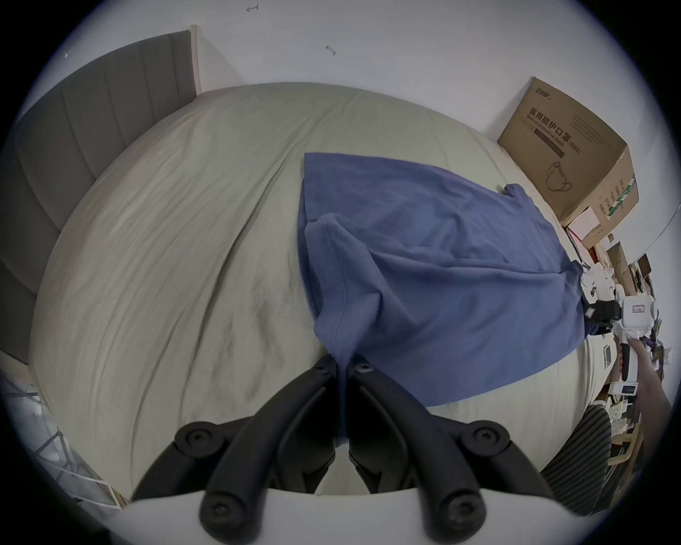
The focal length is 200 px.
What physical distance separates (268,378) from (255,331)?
37mm

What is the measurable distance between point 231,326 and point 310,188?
17.3 cm

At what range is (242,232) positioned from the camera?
184 millimetres

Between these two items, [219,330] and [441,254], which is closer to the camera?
[219,330]

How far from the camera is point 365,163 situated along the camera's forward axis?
0.262 m

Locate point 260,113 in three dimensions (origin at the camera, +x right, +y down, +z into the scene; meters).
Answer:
(-0.187, -0.373, 0.346)

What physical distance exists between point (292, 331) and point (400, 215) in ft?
0.553

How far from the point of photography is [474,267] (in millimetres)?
195

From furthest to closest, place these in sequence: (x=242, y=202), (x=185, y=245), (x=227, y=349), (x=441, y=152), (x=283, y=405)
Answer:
(x=441, y=152), (x=242, y=202), (x=185, y=245), (x=227, y=349), (x=283, y=405)

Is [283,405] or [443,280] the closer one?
[283,405]

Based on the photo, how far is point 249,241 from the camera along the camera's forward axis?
0.590 ft

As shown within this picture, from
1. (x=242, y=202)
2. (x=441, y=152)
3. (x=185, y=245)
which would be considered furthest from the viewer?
(x=441, y=152)

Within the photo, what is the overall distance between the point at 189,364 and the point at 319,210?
19.2cm

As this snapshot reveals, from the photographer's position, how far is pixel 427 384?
0.469 feet

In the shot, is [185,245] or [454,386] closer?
[454,386]

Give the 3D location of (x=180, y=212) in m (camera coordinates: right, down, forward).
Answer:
(-0.193, -0.074, 0.185)

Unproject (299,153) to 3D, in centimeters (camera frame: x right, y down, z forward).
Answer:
(-6.2, -17.9, 26.4)

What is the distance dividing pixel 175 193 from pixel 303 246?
0.206m

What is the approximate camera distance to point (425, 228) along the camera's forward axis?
214 mm

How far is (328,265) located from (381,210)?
10.3 centimetres

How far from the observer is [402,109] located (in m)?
0.515

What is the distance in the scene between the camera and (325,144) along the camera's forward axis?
0.947ft

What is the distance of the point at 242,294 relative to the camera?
0.510 ft
